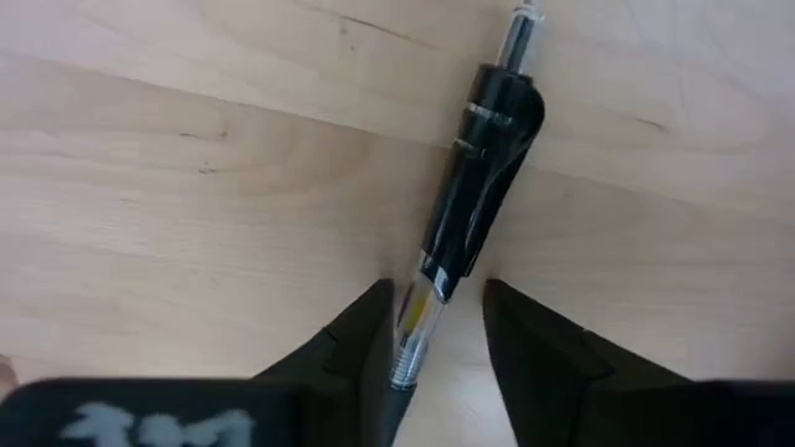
In this camera frame, the fingers aim at the black pen seen at <478, 186> once they move up.
Lining my fingers up with the black pen seen at <478, 186> takes a sideways move of 0.4 cm to the right.
